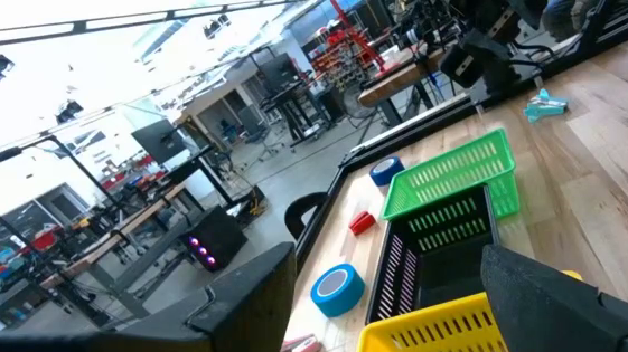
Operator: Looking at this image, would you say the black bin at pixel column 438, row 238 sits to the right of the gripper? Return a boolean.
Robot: true
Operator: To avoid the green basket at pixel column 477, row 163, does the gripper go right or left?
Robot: left
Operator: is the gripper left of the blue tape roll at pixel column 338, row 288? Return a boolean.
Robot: false
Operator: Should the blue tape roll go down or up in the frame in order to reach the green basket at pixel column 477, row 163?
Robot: up
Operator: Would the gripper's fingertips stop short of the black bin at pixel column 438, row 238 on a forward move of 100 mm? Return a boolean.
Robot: true
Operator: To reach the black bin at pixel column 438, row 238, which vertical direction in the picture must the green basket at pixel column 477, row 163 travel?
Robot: down
